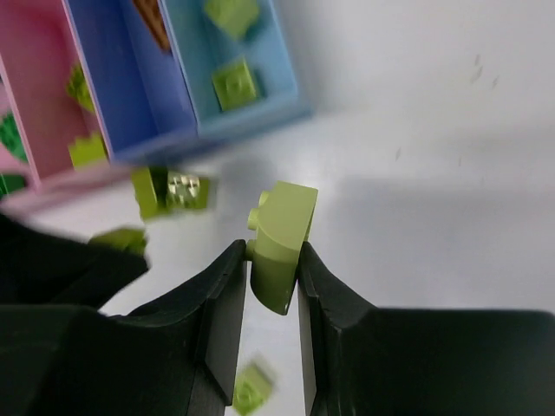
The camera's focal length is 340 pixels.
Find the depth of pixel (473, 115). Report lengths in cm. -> 25.9 cm
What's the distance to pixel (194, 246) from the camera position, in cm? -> 32.2 cm
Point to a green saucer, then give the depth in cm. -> not in this picture
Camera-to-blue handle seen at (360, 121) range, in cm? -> not in the image
